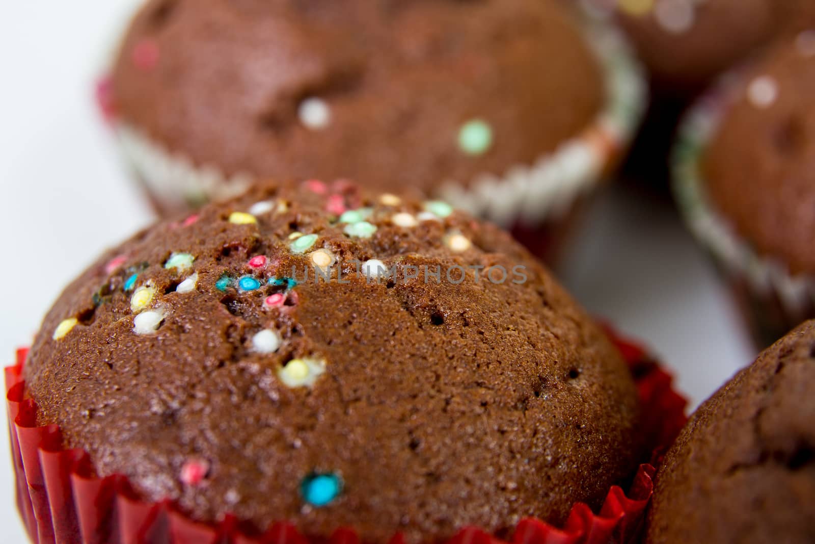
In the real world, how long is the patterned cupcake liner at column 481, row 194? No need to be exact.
0.06 m
